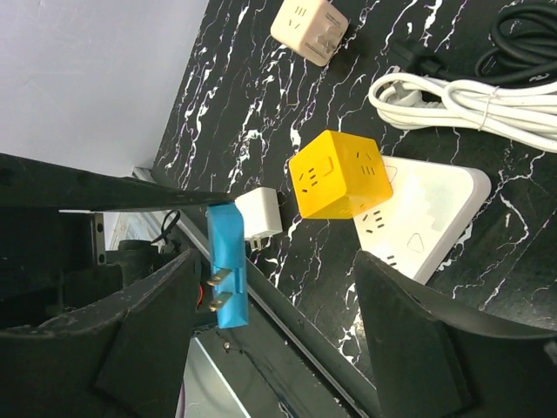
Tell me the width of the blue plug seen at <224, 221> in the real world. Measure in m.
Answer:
Probably around 0.017 m.
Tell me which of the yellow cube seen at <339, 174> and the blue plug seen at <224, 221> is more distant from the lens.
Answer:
The yellow cube is further.
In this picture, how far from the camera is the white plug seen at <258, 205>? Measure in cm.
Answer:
42.0 cm from the camera.
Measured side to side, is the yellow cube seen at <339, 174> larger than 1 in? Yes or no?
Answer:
yes
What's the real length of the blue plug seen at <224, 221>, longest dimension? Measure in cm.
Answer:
It comes to about 6.7 cm.
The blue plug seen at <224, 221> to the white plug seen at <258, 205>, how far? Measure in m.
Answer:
I'd say 0.242 m.
